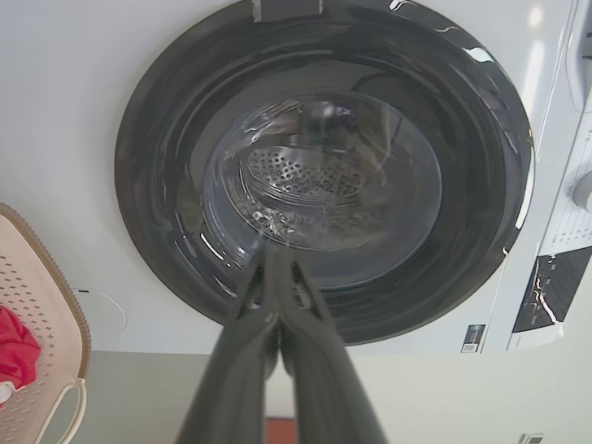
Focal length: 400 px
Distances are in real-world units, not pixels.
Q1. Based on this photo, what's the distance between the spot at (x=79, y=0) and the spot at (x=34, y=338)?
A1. 44.3 centimeters

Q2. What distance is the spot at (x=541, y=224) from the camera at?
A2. 58.0 centimeters

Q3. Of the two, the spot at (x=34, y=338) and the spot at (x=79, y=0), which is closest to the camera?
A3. The spot at (x=79, y=0)

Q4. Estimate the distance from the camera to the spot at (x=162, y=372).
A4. 104.8 centimeters

